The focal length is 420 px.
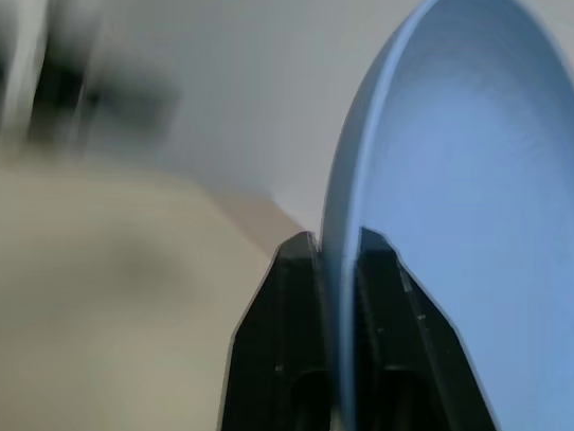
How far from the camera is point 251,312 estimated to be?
66 millimetres

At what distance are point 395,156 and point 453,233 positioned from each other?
0.04m

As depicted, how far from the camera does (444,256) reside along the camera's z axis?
0.462ft

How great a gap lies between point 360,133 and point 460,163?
0.284 ft

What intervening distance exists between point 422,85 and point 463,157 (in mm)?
35

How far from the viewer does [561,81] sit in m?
0.17

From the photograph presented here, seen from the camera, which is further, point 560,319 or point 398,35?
point 560,319

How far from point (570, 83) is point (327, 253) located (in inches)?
6.25

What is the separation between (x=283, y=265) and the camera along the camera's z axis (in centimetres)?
7.3

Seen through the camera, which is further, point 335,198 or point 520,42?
point 520,42

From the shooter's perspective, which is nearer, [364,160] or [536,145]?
[364,160]

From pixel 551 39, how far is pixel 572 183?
0.07 m

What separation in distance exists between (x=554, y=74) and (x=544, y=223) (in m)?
0.06

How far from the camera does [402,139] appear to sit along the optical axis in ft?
0.42

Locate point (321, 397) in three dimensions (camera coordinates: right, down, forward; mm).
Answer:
(5, 26, 60)

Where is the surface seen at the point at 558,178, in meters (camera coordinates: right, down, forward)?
(0.123, -0.017, 0.190)

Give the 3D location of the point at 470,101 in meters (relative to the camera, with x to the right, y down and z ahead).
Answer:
(0.066, -0.041, 0.150)

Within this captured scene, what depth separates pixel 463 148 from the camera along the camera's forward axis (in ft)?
0.49

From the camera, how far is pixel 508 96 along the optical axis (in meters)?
0.16

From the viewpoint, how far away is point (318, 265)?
0.245 ft

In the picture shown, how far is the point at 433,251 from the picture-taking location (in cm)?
13.6
